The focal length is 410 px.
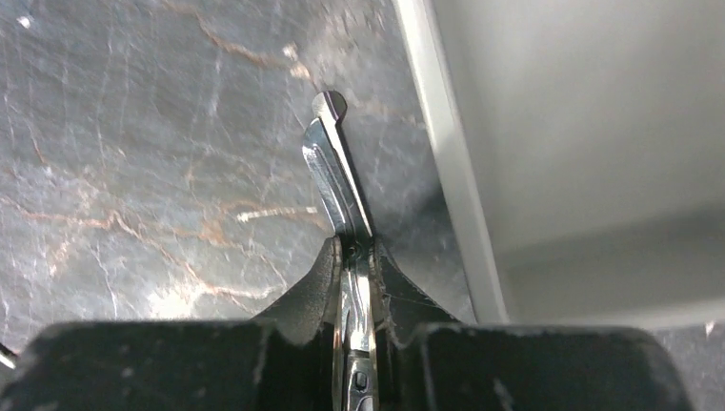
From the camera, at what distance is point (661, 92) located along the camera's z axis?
0.392 feet

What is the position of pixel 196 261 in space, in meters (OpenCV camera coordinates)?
(-0.069, 0.023, 0.172)

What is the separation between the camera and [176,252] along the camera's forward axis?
6.79 inches

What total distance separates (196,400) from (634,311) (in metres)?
0.118

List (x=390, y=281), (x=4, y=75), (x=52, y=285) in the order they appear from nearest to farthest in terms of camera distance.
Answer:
(x=390, y=281)
(x=4, y=75)
(x=52, y=285)

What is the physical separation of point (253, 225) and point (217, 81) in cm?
5.5

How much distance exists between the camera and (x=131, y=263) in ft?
0.588

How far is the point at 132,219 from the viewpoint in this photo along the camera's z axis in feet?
0.564

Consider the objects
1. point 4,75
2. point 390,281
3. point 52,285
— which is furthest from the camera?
point 52,285

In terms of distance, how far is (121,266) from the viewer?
181 millimetres

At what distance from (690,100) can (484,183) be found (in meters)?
0.062

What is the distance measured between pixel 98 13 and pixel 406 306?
5.97 inches

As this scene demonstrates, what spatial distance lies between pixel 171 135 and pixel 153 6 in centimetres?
4.5

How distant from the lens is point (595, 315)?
0.116 metres

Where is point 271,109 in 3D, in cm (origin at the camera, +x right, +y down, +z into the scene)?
(-3.2, -3.4, 14.5)

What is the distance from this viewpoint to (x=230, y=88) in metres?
0.146

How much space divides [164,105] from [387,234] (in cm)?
9.6

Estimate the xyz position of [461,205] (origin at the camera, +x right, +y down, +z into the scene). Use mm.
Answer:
(25, 0, 106)

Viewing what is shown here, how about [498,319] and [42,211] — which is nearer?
[498,319]

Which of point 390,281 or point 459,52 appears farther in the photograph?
point 459,52

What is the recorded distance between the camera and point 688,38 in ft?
0.375

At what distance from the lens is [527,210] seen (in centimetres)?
13.8

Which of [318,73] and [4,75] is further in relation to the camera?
[4,75]
